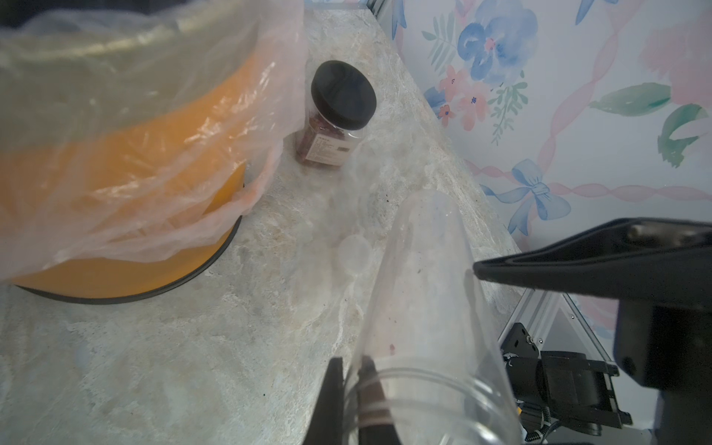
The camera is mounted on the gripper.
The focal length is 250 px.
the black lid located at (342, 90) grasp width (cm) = 8.2
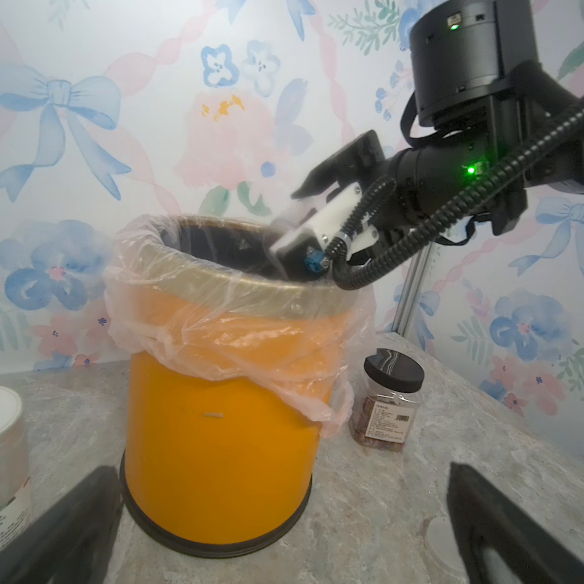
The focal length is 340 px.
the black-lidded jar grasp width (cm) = 7.5
